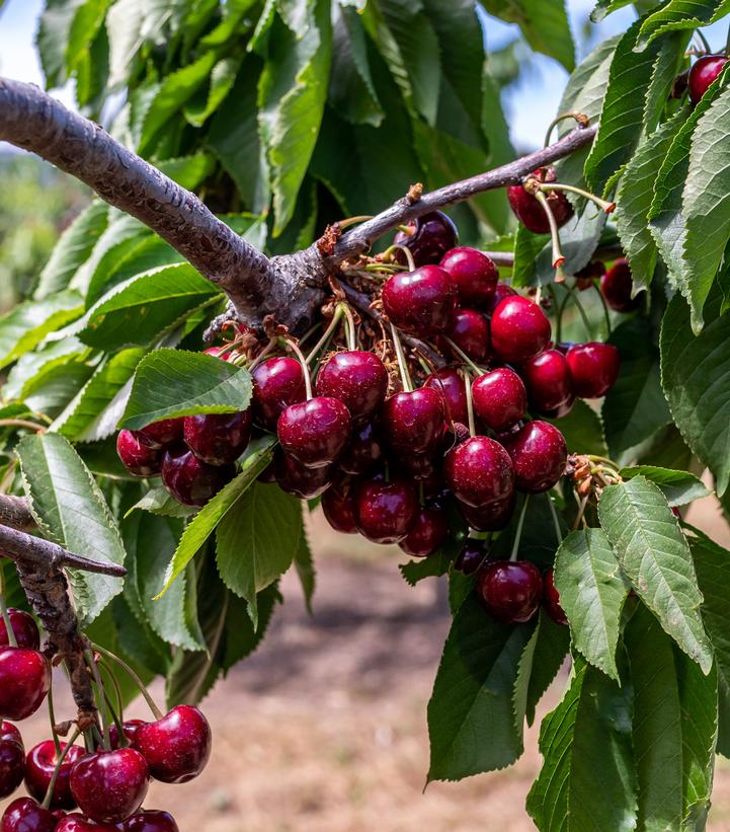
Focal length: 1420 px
Question: So how far away from us is the green leaf at pixel <657, 561> in this picture in m?
Answer: 0.457

Question: So how far away from us is point <422, 231> in this picture in m?
Answer: 0.553

Question: So how far away from us is the cherry at pixel <109, 784> in this picture in m?
Answer: 0.450

